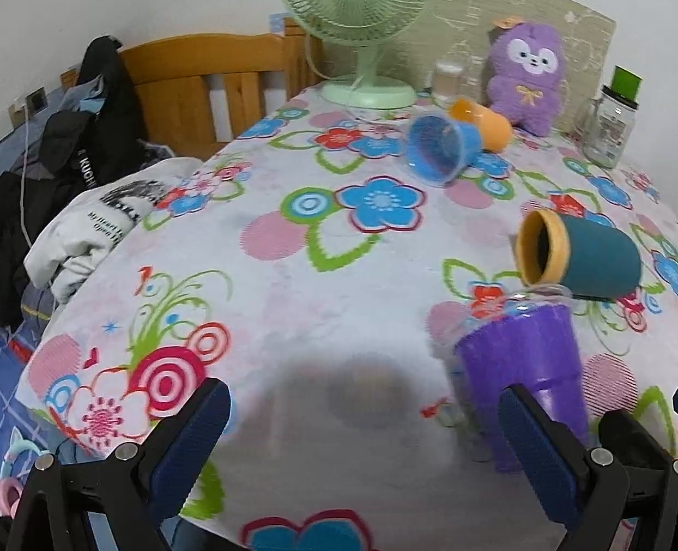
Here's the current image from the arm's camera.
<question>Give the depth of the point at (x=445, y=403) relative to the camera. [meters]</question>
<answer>It's about 0.177 m away.</answer>
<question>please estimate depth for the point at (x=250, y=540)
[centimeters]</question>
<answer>12.4 cm.</answer>
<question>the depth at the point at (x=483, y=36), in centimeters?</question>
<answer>I'd estimate 47.2 cm.</answer>
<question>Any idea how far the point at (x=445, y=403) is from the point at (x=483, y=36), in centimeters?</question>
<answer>Just about 64.1 cm.</answer>
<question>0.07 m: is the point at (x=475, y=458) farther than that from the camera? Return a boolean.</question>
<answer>True</answer>
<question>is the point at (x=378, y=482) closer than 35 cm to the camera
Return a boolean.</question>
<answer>True</answer>
